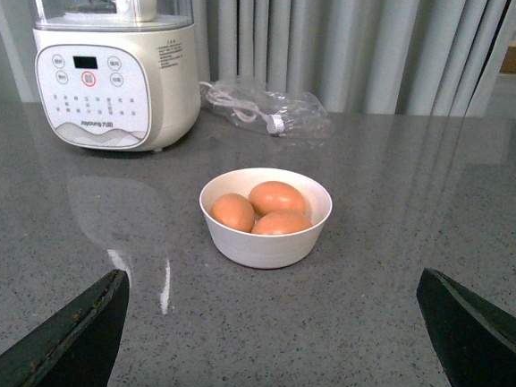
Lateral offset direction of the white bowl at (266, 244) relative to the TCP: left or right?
Right.

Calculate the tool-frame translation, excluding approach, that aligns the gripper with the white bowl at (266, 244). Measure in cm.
1.4cm to the right, 10.1cm down.

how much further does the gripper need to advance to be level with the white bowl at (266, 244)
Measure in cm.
Roughly 15.0cm.

